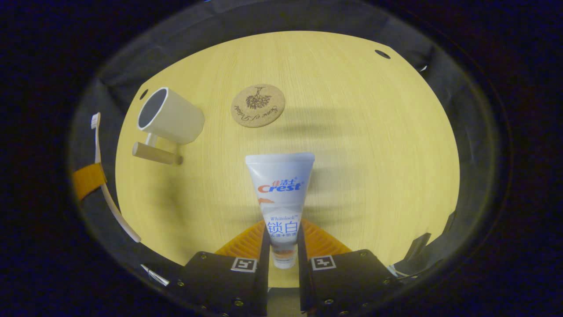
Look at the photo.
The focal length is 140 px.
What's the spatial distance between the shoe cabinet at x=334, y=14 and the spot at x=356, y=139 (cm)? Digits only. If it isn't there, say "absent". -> absent
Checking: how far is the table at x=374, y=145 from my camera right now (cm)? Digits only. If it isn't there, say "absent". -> 19
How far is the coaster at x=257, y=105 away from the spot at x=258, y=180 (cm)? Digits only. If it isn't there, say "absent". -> 19
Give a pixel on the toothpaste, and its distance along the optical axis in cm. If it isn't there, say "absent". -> x=281, y=193, 9 centimetres
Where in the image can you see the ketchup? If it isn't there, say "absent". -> absent
